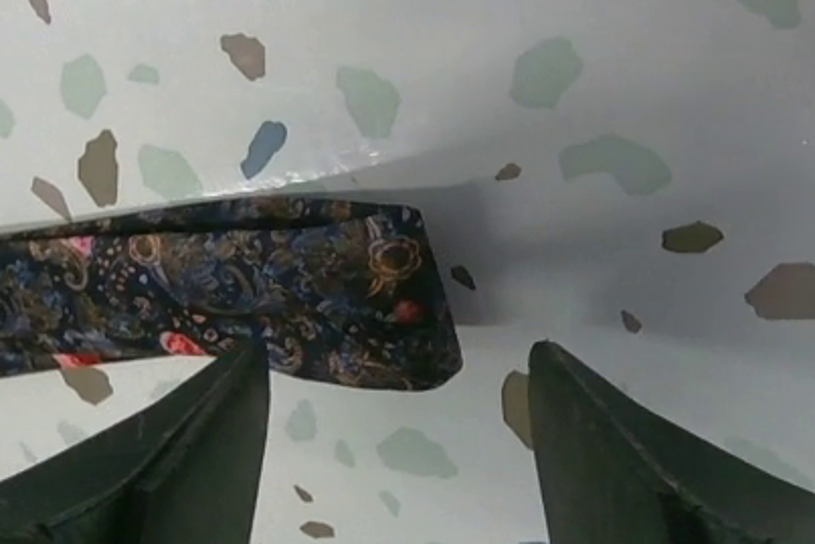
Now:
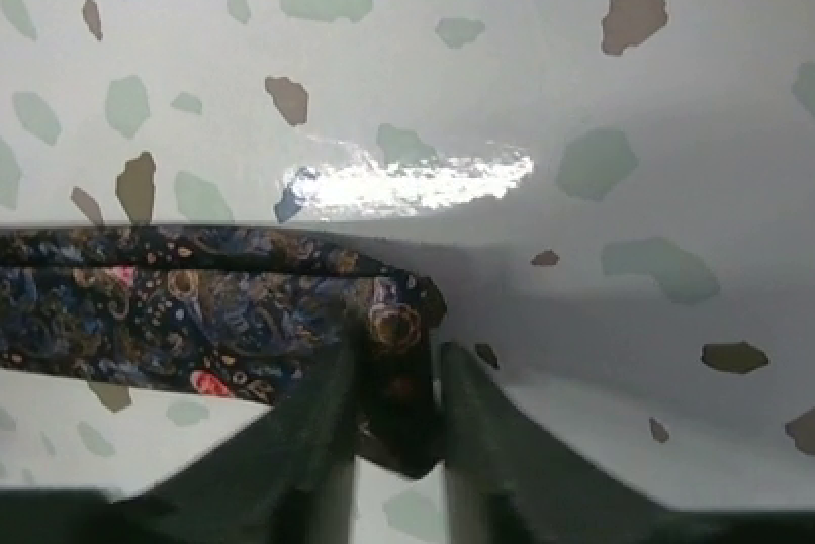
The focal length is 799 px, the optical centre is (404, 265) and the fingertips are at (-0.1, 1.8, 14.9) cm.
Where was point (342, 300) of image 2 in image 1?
[329, 246]
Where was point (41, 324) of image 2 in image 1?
[1, 302]
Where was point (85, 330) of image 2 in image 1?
[45, 305]
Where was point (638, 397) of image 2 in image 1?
[608, 293]
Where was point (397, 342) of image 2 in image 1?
[400, 270]
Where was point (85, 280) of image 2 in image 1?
[42, 252]
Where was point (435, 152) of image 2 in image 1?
[393, 86]
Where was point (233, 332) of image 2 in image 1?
[203, 291]
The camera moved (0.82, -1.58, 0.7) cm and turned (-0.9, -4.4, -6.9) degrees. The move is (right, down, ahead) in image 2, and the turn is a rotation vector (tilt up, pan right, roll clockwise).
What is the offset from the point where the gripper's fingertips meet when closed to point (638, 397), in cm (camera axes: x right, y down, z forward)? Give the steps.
In image 1: (608, 293)
Lens distortion: small
Corrected for the turn = (608, 293) rotated by (0.9, 4.4, 6.9) degrees = (670, 310)
Parallax in y = 310 - 397 = -87 px
Pixels from centre = 310 - 265 = 45 px
Depth = (focal length * move down - pixels from centre * move ahead) / parallax = (799 * (-1.58) - 45 * 0.7) / (-87) = (-1262.42 - 31.5) / (-87) = -1293.92 / (-87) = 14.9 cm
Right of the camera = (x - centre x) * depth / focal length = (638 - 404) * 14.9 / 799 = 4.4 cm
Down from the camera = (y - centre y) * depth / focal length = (397 - 265) * 14.9 / 799 = 2.5 cm
From the fingertips = (right, down, depth) - fingertips = (4.4, 2.5, 14.9) - (-0.1, 1.8, 14.9) = (4.5, 0.7, 0.0) cm
If I closed now, would that point be between the fingertips? maybe
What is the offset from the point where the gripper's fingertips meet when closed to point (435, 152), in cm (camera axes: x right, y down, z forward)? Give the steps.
In image 1: (393, 86)
Lens distortion: small
Corrected for the turn = (393, 86) rotated by (0.9, 4.4, 6.9) degrees = (477, 76)
Parallax in y = 76 - 152 = -76 px
Pixels from centre = 76 - 265 = -189 px
Depth = (focal length * move down - pixels from centre * move ahead) / parallax = (799 * (-1.58) - (-189) * 0.7) / (-76) = (-1262.42 - (-132.3)) / (-76) = -1130.12 / (-76) = 14.9 cm
Right of the camera = (x - centre x) * depth / focal length = (435 - 404) * 14.9 / 799 = 0.6 cm
Down from the camera = (y - centre y) * depth / focal length = (152 - 265) * 14.9 / 799 = -2.1 cm
From the fingertips = (right, down, depth) - fingertips = (0.6, -2.1, 14.9) - (-0.1, 1.8, 14.9) = (0.7, -3.9, 0.0) cm
If I closed now, would that point be between the fingertips? no
